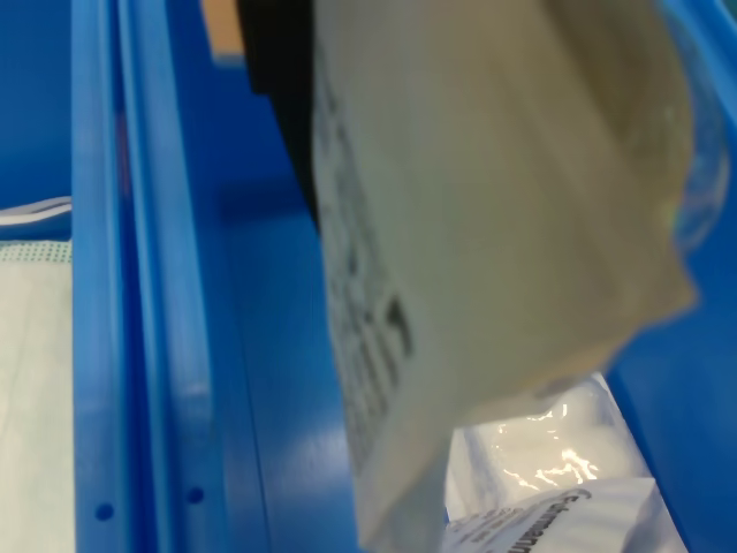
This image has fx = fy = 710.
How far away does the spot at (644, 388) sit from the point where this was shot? 23.5 centimetres
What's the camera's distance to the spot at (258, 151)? 27.5 centimetres
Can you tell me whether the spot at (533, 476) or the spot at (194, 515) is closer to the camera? the spot at (194, 515)
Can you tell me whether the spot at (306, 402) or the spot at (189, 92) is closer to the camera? the spot at (189, 92)
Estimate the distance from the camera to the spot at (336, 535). 23.1 centimetres
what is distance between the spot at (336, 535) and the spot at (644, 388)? 11.1 centimetres
